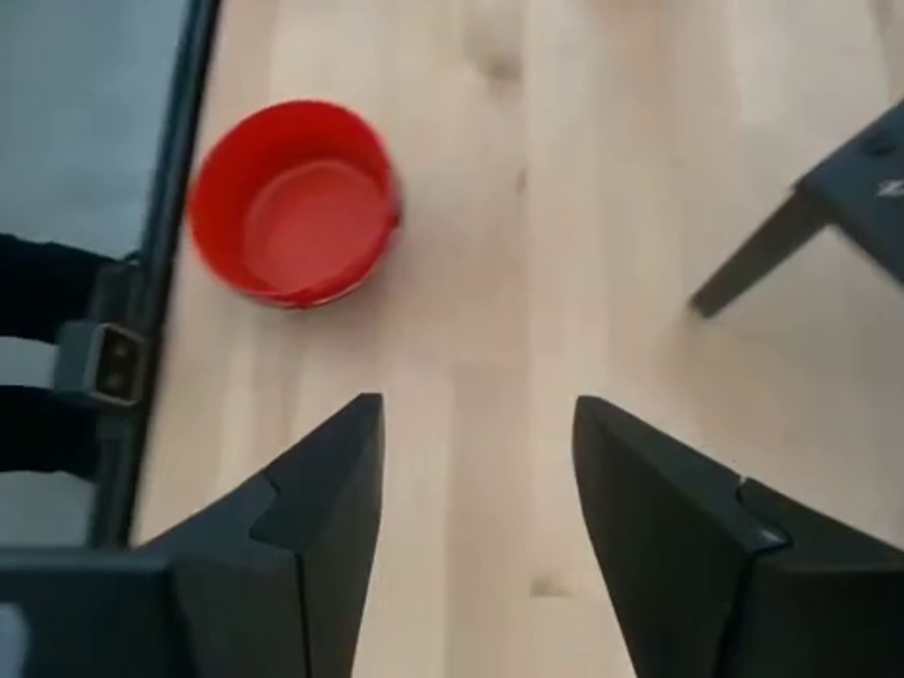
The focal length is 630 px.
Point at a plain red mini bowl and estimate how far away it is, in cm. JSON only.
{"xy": [293, 199], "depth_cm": 40.2}
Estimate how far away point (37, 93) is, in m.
1.671
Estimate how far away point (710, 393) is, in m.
0.370
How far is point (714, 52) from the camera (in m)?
0.441
